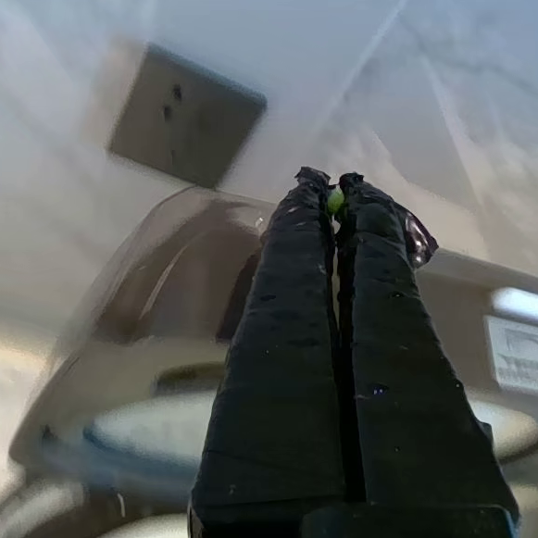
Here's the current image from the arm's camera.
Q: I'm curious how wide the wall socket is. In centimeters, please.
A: about 8.9 cm
